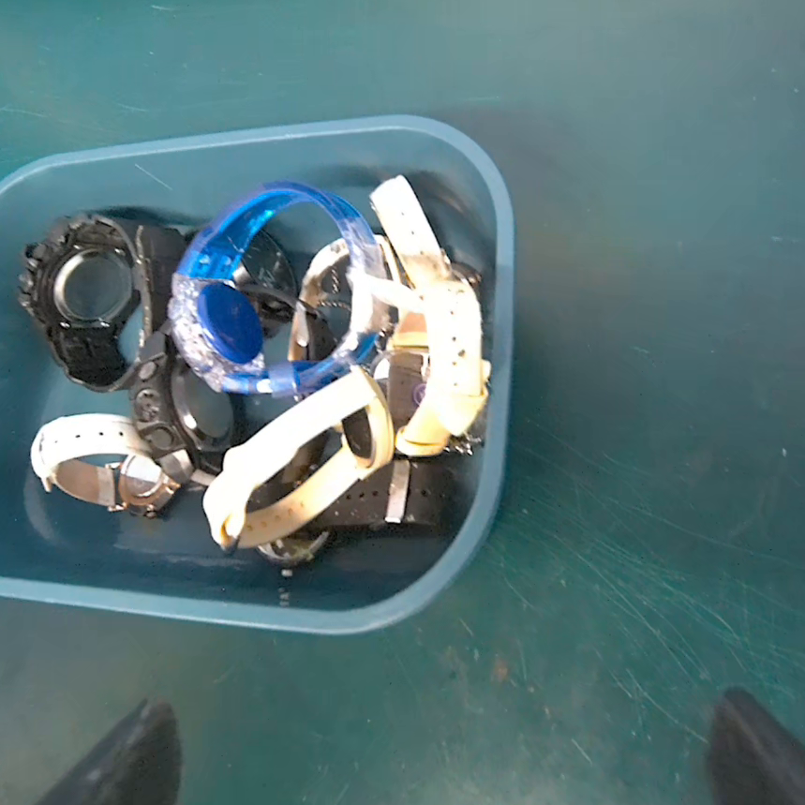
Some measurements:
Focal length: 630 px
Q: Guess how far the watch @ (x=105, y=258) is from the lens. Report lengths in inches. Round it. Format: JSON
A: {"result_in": 11}
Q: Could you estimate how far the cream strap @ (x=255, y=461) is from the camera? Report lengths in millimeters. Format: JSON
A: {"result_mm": 215}
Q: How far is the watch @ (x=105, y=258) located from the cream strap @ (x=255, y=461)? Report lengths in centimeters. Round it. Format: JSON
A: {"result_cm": 13}
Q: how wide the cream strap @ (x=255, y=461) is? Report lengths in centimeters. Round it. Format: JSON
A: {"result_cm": 4}
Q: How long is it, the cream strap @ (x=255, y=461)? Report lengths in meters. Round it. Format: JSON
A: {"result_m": 0.07}
